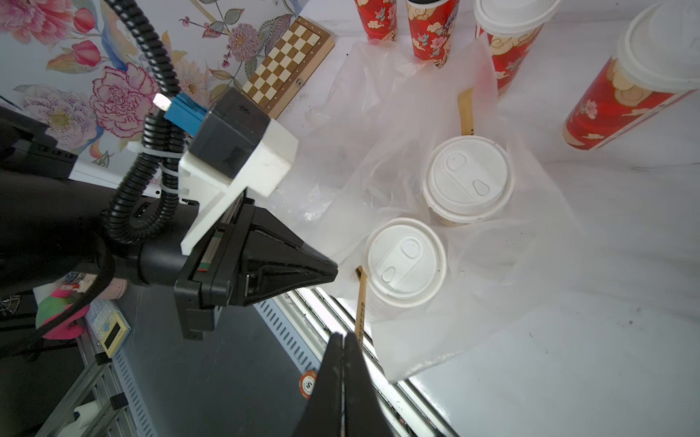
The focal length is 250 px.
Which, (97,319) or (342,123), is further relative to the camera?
(97,319)

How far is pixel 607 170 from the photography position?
357 mm

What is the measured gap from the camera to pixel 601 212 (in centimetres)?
34.9

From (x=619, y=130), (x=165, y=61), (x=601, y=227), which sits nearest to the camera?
(x=165, y=61)

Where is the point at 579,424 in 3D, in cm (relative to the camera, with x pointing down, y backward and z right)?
(25.7, -31.3, 30.4)

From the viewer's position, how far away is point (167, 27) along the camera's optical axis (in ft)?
1.738

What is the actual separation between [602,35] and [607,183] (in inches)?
9.25

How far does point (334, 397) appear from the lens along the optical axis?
2.54 inches

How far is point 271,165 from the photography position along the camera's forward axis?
0.119 metres

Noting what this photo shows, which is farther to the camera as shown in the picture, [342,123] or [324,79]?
[324,79]

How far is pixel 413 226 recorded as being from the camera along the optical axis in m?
0.236

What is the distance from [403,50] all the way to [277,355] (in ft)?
1.955

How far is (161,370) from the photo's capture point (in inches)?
21.44

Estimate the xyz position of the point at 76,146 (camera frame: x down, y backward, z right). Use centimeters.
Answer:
(-12.6, -52.8, -57.5)

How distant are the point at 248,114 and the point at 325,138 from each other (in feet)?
1.400

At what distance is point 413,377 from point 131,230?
1.347 feet

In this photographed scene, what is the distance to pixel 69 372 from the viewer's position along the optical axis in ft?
2.065
